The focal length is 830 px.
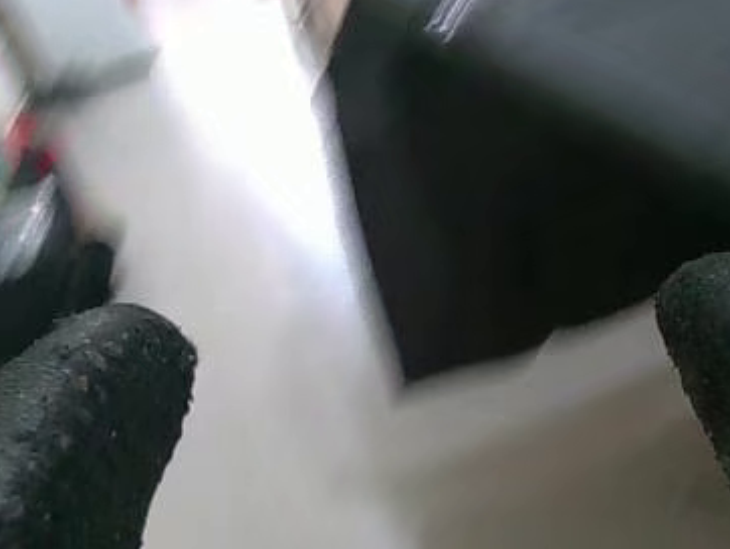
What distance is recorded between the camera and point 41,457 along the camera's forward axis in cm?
6.8

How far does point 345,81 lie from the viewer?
0.799 meters

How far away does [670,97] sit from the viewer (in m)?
0.340

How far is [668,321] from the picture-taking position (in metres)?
0.103

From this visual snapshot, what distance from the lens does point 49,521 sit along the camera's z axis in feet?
0.217

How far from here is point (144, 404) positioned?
8.7 cm

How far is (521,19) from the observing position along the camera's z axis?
1.561ft

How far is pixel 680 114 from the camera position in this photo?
12.88 inches

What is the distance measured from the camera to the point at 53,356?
80mm
